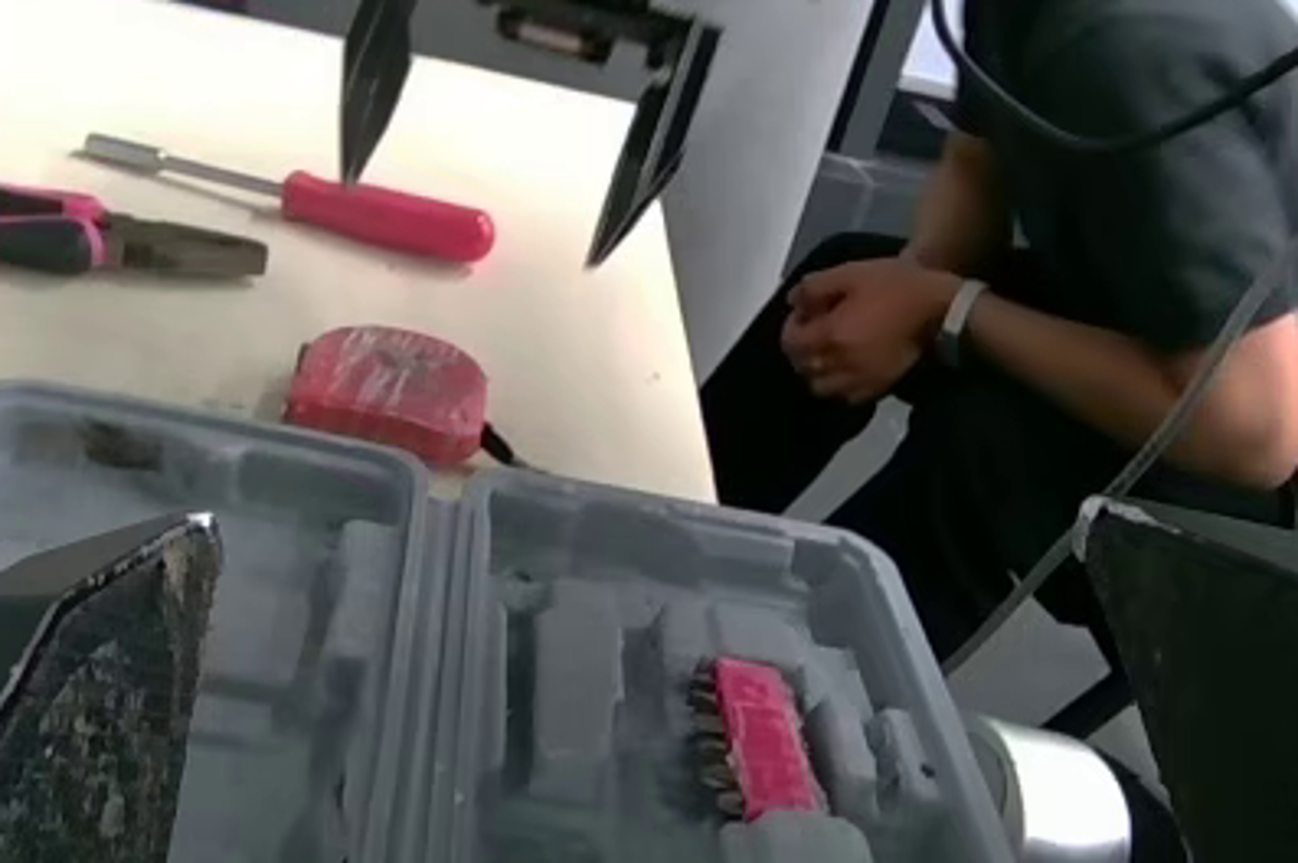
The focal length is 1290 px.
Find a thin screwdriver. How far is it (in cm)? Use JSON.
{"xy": [413, 223], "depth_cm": 48.8}
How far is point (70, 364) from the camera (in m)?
0.37
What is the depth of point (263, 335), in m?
0.41
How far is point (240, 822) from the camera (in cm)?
23.0
